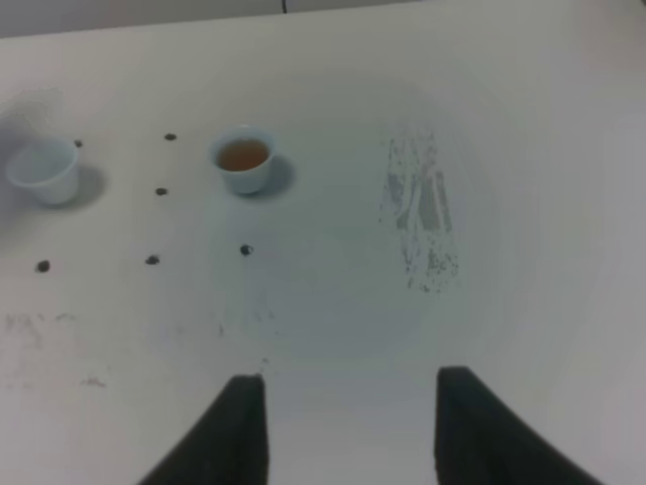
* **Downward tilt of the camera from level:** 49°
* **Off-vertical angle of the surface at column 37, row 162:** 44°
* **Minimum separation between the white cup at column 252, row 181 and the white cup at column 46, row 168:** 4.1 inches
